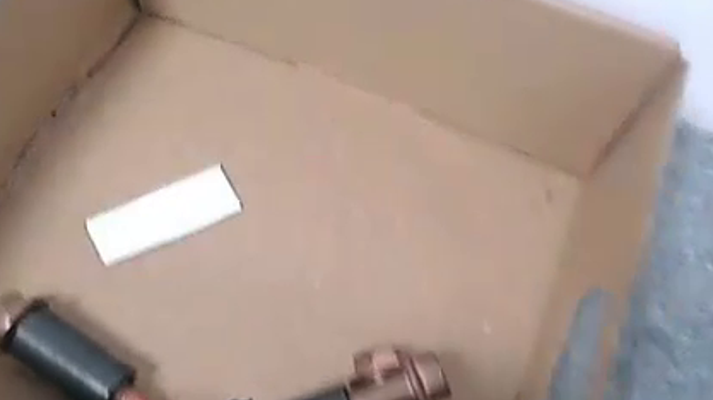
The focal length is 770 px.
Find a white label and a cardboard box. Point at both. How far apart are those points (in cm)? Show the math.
White label: at (163, 212), depth: about 26.8 cm
Cardboard box: at (303, 24), depth: about 28.3 cm
Gap across the image: about 8.5 cm
Depth gap = 28.3 - 26.8 = 1.5 cm
Straight-line distance = sqrt(gap across the image^2 + depth gap^2) = sqrt(8.5^2 + 1.5^2) = 8.6 cm
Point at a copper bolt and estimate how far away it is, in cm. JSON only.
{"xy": [65, 352], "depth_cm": 22.7}
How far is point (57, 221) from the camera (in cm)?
26.4
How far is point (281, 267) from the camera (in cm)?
26.6
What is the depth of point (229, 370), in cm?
24.9
